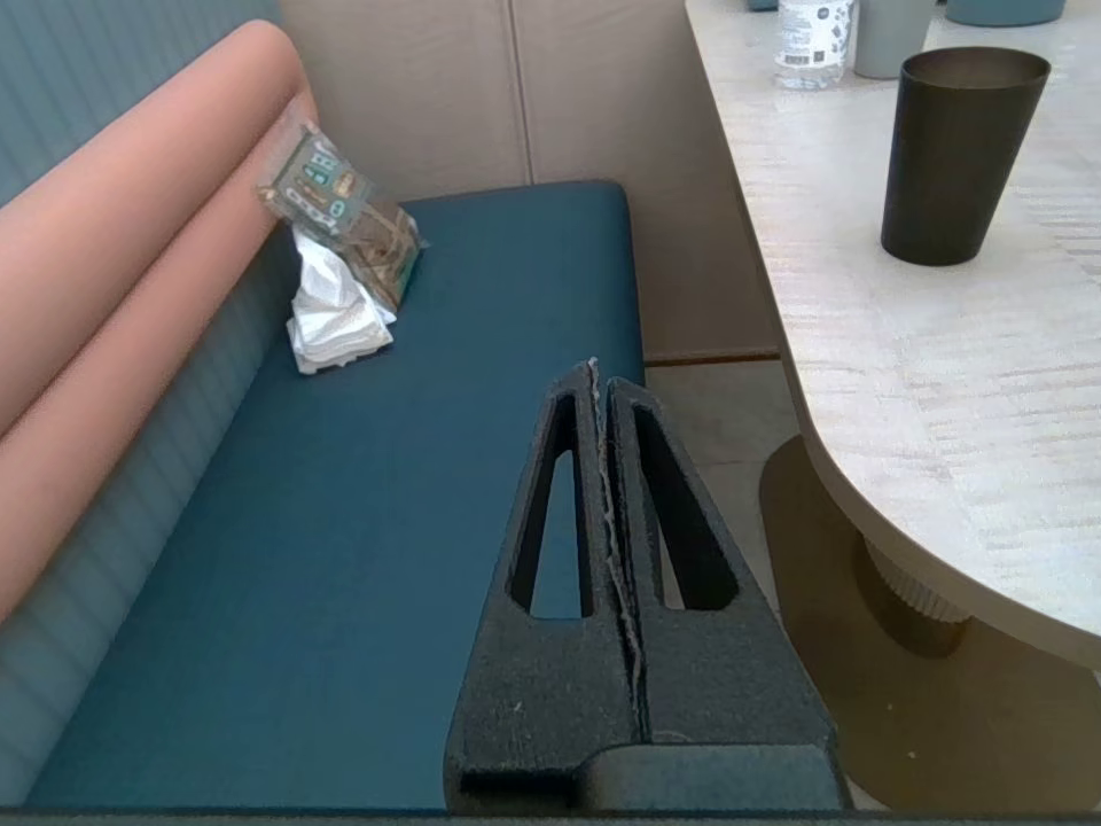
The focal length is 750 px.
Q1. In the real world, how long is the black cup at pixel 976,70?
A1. 12.8 centimeters.

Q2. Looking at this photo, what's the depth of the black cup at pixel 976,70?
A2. 44.8 centimeters.

